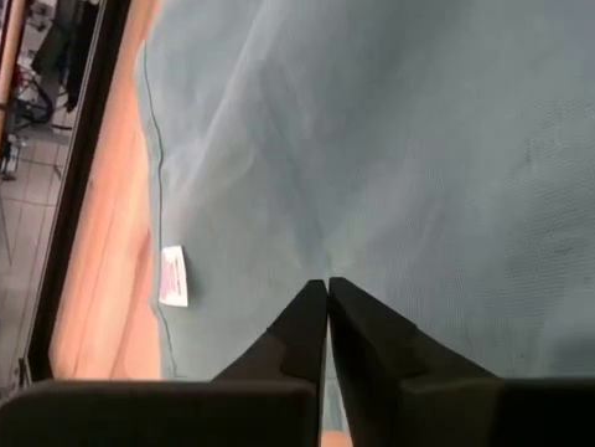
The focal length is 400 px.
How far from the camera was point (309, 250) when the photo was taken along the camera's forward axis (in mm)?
148

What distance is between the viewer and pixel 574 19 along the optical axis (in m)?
0.090

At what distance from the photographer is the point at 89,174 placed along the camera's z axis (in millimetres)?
387

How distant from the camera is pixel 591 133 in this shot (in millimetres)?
85

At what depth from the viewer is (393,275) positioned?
0.120 m

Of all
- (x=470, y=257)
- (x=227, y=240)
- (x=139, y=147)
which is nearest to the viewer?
(x=470, y=257)

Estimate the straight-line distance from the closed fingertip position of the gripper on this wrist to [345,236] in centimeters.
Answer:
3.2

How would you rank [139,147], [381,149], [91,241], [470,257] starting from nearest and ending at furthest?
[470,257], [381,149], [139,147], [91,241]

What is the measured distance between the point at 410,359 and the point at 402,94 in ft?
0.288

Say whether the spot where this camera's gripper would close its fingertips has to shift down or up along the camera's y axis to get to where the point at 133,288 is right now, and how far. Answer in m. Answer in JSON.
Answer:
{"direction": "down", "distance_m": 0.024}

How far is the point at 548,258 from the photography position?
0.089 meters

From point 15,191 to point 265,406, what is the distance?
407.9 cm

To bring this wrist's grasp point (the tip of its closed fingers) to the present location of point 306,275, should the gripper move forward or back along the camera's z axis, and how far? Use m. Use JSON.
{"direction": "forward", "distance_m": 0.039}

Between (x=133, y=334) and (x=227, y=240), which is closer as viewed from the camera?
(x=227, y=240)

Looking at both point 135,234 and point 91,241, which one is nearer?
point 135,234

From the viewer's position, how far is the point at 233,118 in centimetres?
18.8

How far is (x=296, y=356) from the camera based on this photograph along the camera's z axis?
2.48 inches

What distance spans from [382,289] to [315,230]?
3.6 cm

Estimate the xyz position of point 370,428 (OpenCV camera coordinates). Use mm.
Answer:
(12, 35, 68)

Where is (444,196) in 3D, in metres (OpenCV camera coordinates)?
(0.040, -0.007, 0.110)

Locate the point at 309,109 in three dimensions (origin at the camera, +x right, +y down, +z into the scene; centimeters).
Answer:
(0.4, -4.4, 15.5)

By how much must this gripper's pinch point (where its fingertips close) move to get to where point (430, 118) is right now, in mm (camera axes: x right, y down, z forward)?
(30, -50, 6)

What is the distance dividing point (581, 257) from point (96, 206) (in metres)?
0.369

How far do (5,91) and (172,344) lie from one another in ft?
7.005

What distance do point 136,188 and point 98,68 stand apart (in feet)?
0.565

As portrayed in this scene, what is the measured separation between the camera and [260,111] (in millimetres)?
177

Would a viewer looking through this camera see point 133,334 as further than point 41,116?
No
